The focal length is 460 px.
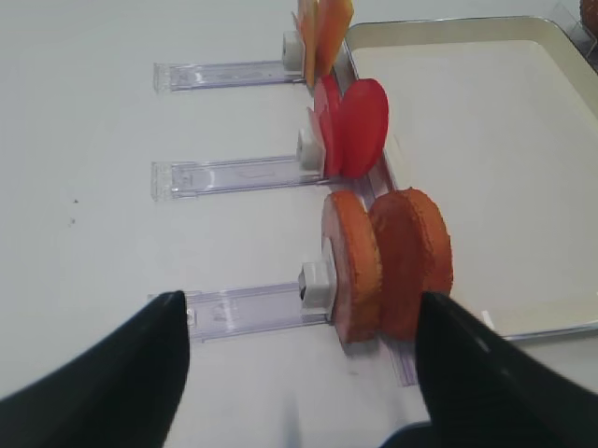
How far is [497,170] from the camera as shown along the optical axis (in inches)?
16.57

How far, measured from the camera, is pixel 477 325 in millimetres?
97

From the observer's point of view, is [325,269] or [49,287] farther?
[49,287]

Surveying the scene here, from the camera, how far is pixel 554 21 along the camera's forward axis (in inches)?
21.52

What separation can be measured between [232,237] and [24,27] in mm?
371

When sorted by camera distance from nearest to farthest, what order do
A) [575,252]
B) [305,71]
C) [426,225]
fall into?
[426,225] → [575,252] → [305,71]

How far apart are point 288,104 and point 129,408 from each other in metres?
0.403

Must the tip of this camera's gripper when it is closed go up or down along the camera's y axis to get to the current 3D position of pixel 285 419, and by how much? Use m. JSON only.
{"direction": "down", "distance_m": 0.108}

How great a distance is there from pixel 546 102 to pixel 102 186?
17.23 inches

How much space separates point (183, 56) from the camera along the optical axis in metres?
0.498

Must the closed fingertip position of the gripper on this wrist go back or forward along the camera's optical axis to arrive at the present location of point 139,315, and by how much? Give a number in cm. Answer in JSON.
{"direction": "back", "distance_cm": 2.0}

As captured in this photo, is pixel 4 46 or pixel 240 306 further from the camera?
pixel 4 46

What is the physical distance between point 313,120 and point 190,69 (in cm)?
17.8

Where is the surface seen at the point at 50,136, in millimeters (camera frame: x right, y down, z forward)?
(-227, -61, 421)

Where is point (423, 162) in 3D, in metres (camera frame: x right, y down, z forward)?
(0.114, -0.037, 0.424)

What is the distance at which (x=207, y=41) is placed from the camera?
1.692ft

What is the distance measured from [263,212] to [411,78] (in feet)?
0.766

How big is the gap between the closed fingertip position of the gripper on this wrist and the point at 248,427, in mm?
202

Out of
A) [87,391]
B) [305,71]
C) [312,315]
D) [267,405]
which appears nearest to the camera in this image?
[87,391]

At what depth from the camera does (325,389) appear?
11.87 inches

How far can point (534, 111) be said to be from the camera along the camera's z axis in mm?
466

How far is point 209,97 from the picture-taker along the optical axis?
0.462 m

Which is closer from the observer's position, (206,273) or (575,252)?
(206,273)

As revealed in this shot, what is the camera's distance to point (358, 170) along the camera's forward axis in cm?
36.9

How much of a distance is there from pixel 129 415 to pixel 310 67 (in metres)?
0.403

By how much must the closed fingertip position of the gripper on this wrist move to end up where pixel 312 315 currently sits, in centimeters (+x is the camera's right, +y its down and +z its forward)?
(0.8, 5.3, 20.8)

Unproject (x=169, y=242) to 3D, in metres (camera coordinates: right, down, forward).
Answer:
(-0.103, 0.031, 0.362)
